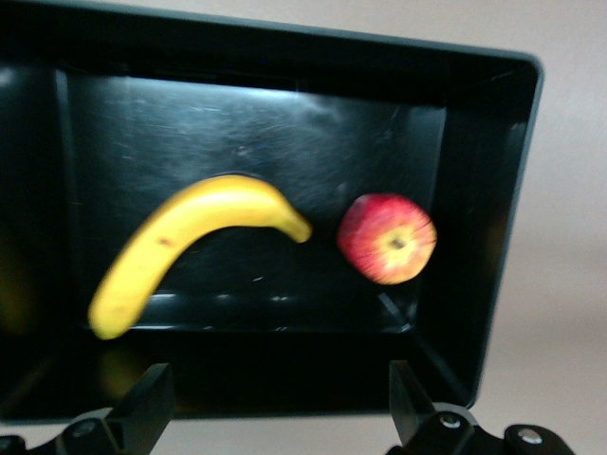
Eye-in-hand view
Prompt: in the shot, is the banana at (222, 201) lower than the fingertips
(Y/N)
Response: N.

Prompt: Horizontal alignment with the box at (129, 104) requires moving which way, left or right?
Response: left

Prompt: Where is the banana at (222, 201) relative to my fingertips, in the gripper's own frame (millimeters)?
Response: In the gripper's frame, the offset from the fingertips to the banana at (222, 201) is 51 millimeters to the left, 75 millimeters up and 111 millimeters forward.

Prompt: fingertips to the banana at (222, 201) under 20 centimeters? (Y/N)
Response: Y

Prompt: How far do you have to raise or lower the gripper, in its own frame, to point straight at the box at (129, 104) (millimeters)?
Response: The up/down offset of the box at (129, 104) from the tool axis, in the tool frame, is 148 millimeters up.

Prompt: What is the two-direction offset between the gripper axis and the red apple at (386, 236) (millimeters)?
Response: Shift 67 millimeters to the right and 50 millimeters up.

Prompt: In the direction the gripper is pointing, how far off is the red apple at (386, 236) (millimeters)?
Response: Still 104 millimeters.

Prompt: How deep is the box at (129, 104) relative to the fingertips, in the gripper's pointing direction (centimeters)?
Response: Roughly 12.7 centimeters.

